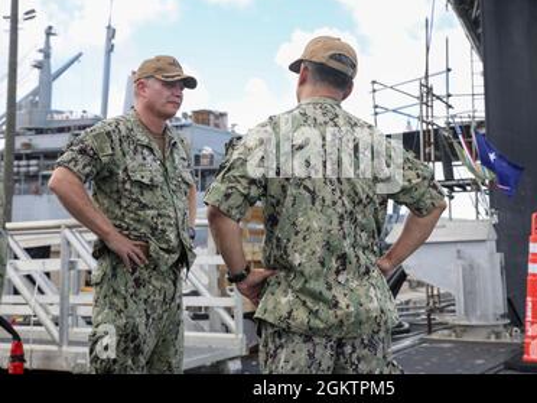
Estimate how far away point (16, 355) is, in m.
3.293
